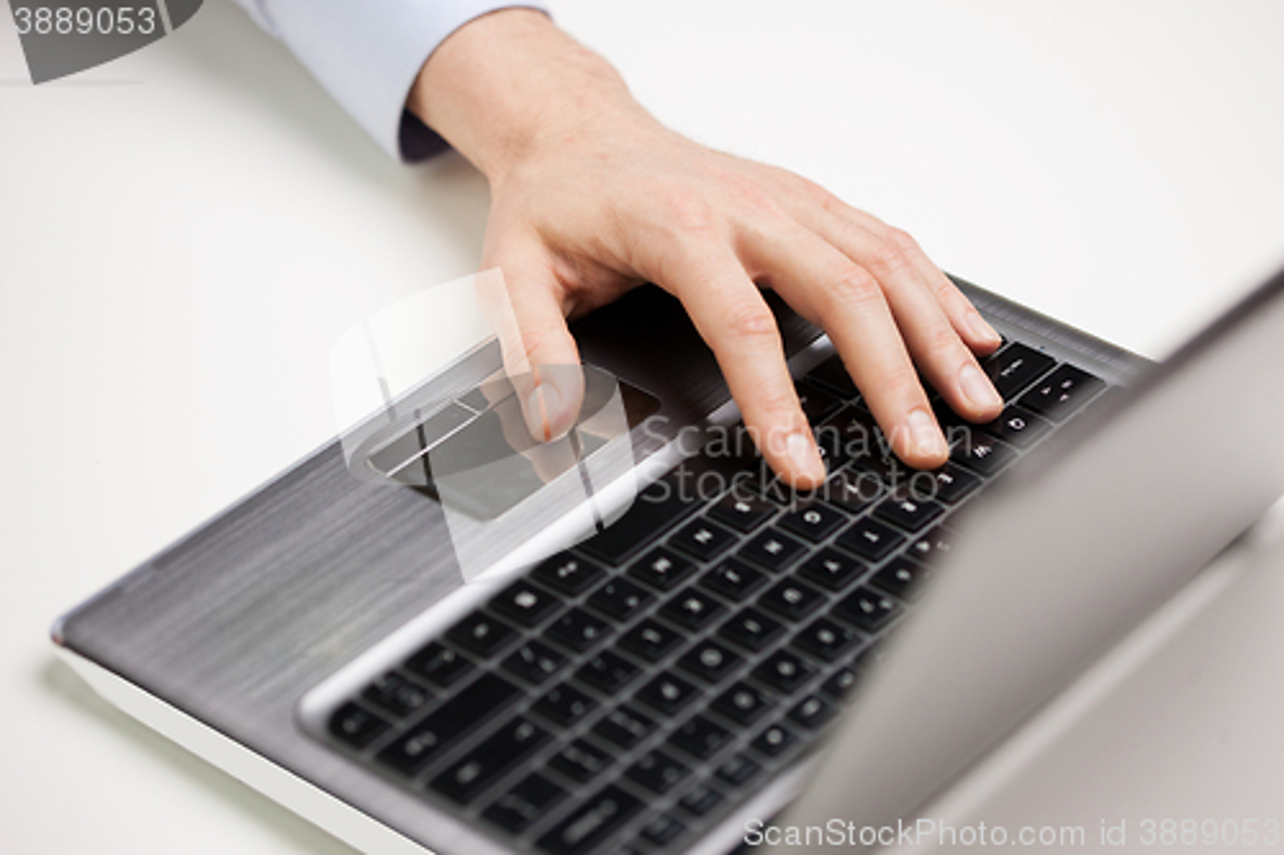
[request] What is the depth value of the spacebar key at column 640, row 522? Use inches.
[reply] 19.8 in.
[request] Check which of the keyboard key at column 448, row 722 and the trackpad is farther from the camera.
[reply] The trackpad.
[request] How far from the camera would you say pixel column 563, row 101 is? Use inches.
[reply] 26.4 in.
[request] Pixel column 817, row 268 or pixel column 260, row 591, which one's closer?
[reply] Pixel column 260, row 591.
[request] what depth is pixel column 399, row 340 at
Use inches.
[reply] 23.6 in.
[request] Can you estimate how far the spacebar key at column 640, row 522 is from the trackpad at column 504, row 445? Use inches.
[reply] 2.0 in.
